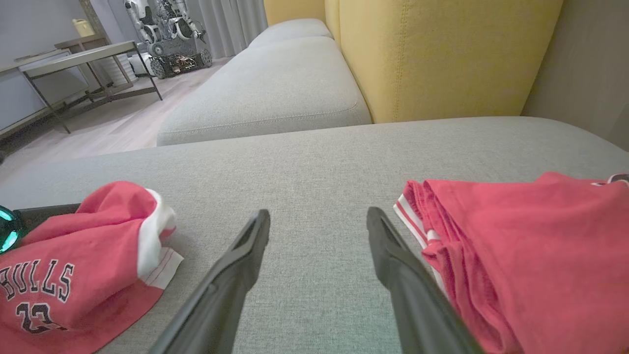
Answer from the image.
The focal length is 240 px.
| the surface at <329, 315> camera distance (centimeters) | 16.9 |
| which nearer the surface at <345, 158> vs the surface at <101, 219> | surface at <101, 219> |
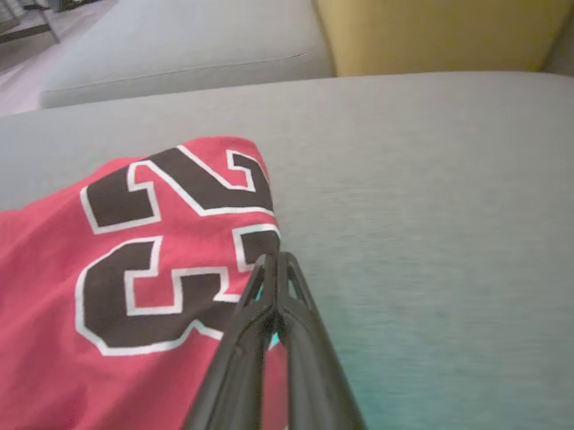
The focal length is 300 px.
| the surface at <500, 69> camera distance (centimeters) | 46.4 |
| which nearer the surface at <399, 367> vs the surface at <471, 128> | surface at <399, 367> |
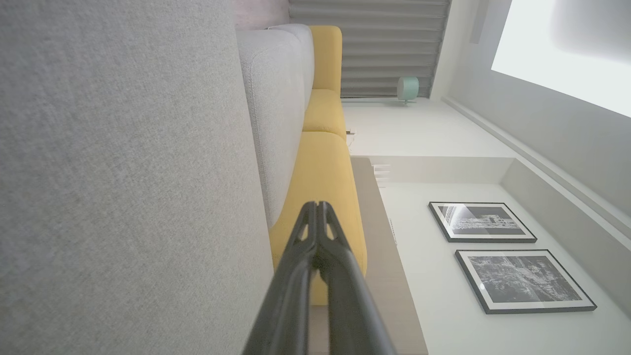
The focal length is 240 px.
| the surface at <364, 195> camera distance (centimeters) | 163.3 |
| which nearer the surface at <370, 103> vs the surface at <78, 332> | surface at <78, 332> |
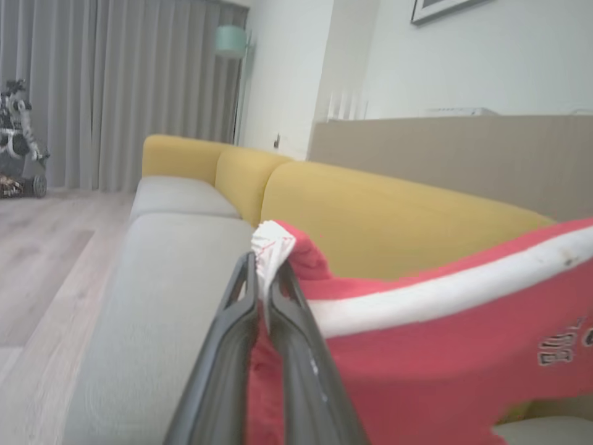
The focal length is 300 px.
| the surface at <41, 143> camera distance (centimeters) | 253.3 |
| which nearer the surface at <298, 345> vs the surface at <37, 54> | surface at <298, 345> |
